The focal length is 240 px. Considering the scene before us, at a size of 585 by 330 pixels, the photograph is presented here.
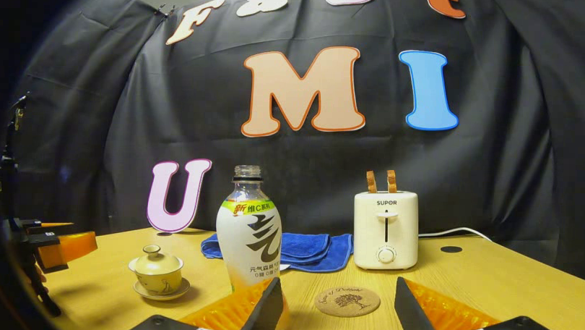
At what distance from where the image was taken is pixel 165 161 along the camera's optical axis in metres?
0.820

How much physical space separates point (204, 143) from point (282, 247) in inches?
18.82

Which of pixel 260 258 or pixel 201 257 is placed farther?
pixel 201 257

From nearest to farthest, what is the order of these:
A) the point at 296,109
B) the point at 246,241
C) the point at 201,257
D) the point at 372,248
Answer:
the point at 246,241, the point at 372,248, the point at 201,257, the point at 296,109

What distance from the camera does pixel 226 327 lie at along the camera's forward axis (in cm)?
7.9

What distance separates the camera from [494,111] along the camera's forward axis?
48.4 cm

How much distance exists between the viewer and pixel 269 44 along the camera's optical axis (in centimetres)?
71.8

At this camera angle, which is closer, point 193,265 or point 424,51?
point 193,265

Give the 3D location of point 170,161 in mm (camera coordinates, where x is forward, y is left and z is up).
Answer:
(813, 476, 25)

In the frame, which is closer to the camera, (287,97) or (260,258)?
(260,258)

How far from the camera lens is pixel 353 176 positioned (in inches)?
25.51

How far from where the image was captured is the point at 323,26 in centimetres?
68.8

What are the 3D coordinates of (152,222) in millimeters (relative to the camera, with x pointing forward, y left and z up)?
(751, 550, -226)

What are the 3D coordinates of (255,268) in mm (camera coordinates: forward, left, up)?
(191, 38, -104)

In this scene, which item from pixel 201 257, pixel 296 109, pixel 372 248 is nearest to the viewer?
pixel 372 248

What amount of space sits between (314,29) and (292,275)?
2.743 feet

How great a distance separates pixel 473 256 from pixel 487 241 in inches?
5.86

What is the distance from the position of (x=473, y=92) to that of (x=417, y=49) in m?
0.243

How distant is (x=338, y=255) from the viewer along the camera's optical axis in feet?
1.621

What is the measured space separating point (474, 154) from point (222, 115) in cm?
79.9

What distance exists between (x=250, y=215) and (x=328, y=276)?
0.282m

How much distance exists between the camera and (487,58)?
497 mm

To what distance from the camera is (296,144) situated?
2.267 ft
